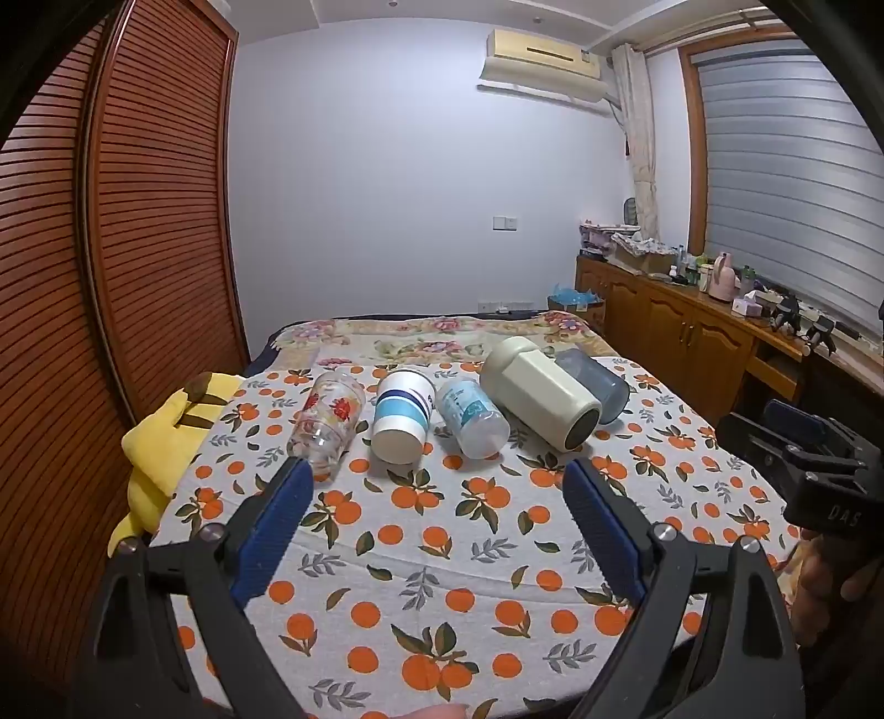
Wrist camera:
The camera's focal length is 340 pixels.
width of the large cream cup at 538,398? approximately 74 mm
width of the white-and-blue paper cup at 400,423? approximately 56 mm
How big is the white-and-blue paper cup at 400,423 along its longest side? approximately 106 mm
Nearer to camera: the blue-grey cup at 599,384, or the orange-print cloth? the orange-print cloth
depth from camera for the yellow plush approximately 425 mm
Given the large cream cup at 538,398 and the bed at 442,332, return the one farther from the camera. the bed
